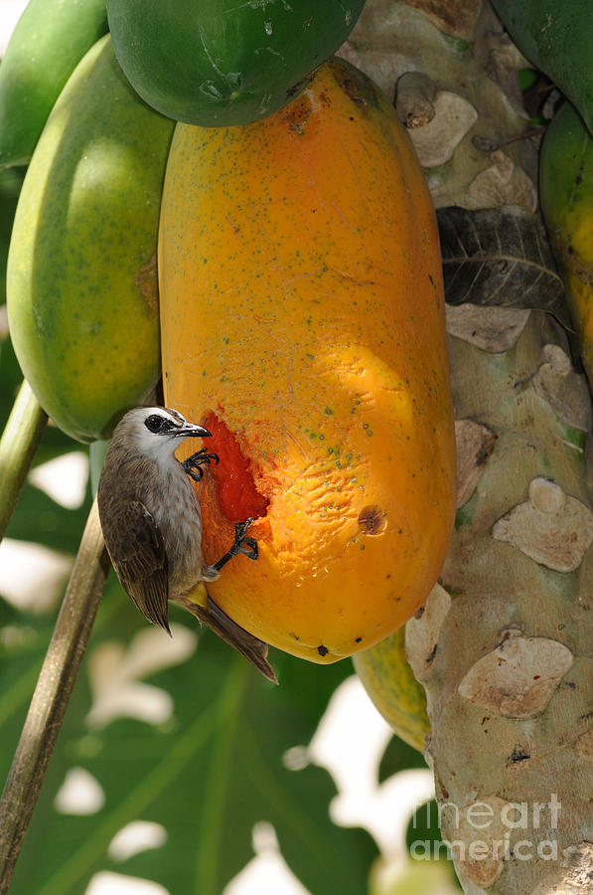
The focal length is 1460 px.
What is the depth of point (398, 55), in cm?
97.5
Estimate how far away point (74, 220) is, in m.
0.942
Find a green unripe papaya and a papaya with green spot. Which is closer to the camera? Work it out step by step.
Green unripe papaya: at (90, 253), depth ≈ 94.1 cm
Papaya with green spot: at (313, 361), depth ≈ 80.4 cm
Depths: 80.4 < 94.1
Answer: papaya with green spot
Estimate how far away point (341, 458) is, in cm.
79.1
